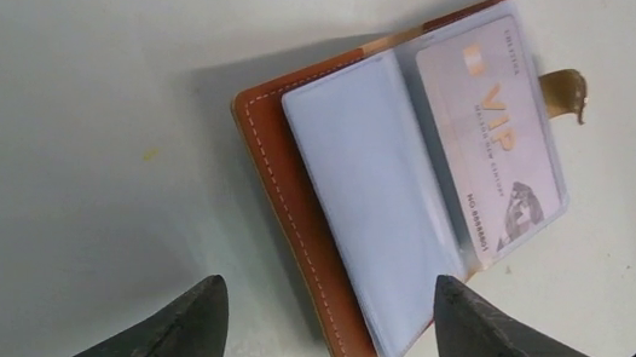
Would moving the gripper right in the camera's view bring it closer to the white VIP card at [480, 79]?
A: yes
B: no
Answer: A
If this photo were flipped top-to-bottom, on which side would the white VIP card at [480, 79] appear, right or left?
A: right
B: left
Answer: A
